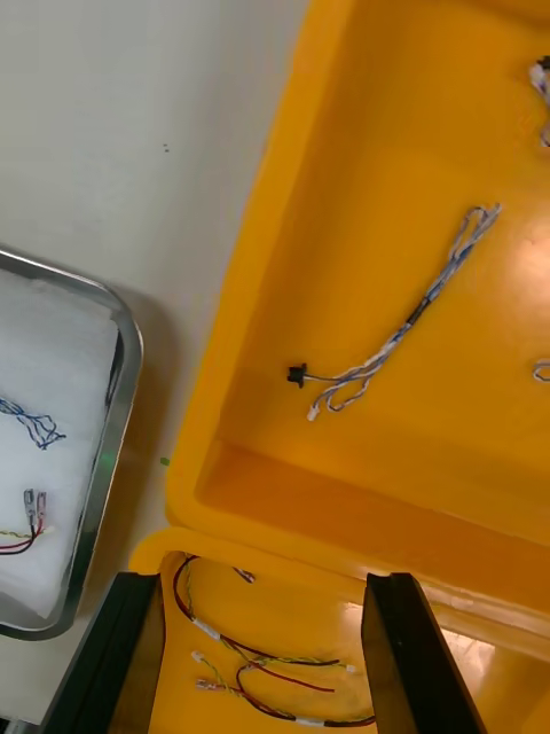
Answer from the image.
Question: How do pixel [65, 129] and pixel [59, 430] compare, which is closer to the camera?
Answer: pixel [65, 129]

Question: Determine whether pixel [472, 248] is positioned at a distance of less than 10cm from the camera. Answer yes or no.
Answer: no

Question: How long would a straight line from pixel [472, 248] to pixel [30, 53] be?
Answer: roughly 25.8cm

Question: What depth would a depth sensor at the camera report for pixel [284, 508]?
Answer: roughly 25.1cm

Question: Measure how far pixel [242, 399] and pixel [284, 508] are from each other.
Answer: roughly 7.0cm

Question: Find the distance between pixel [380, 155] and pixel [59, 430].
Answer: roughly 25.0cm

Question: What's nearer the camera in this picture, pixel [242, 399] or pixel [380, 155]?
Answer: pixel [380, 155]

Question: Let me know the depth of pixel [30, 53].
Answer: roughly 23.4cm

